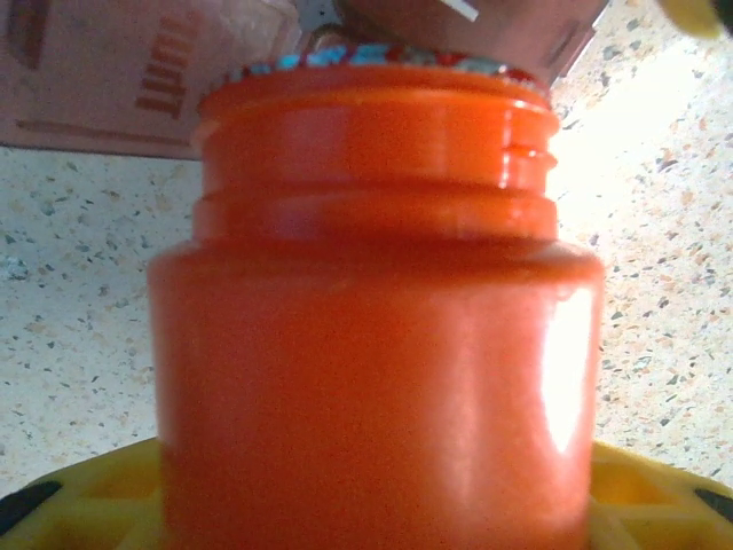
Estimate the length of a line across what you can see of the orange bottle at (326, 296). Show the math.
True span ≈ 5.2 cm
Edges: (151, 296), (603, 296)
Span in pixels = 603 - 151 = 452 px
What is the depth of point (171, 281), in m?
0.049
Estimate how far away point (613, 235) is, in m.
0.111
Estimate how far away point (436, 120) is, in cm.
4.6
